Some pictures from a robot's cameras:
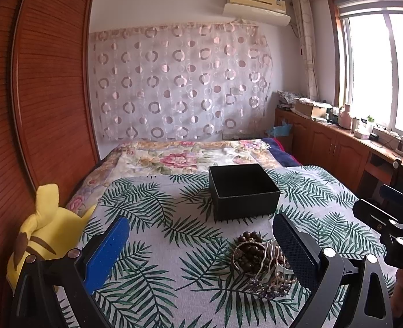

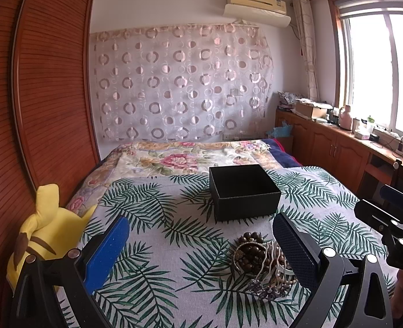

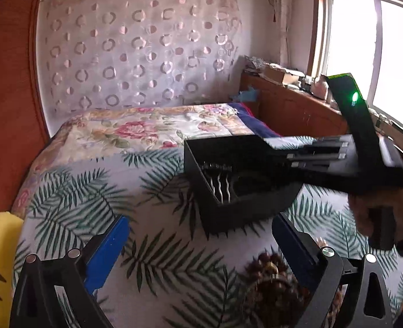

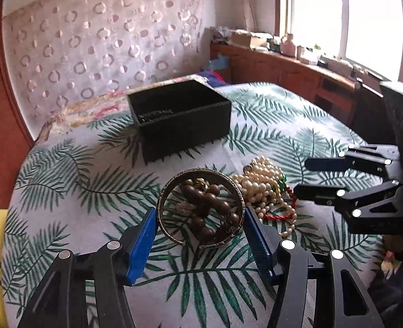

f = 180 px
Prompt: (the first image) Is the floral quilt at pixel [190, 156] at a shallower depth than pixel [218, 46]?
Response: Yes

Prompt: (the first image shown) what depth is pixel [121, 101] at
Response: 1.94 m

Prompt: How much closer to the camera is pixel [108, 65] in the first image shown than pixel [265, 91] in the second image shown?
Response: 0.36 m

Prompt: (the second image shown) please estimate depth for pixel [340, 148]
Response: 1.19 m

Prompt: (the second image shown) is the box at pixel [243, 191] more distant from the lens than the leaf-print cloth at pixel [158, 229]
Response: Yes

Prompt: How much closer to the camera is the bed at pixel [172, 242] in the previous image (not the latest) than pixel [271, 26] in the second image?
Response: 1.53 m

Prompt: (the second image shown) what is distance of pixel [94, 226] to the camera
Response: 0.30 m

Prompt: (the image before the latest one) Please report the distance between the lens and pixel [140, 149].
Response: 0.83 m

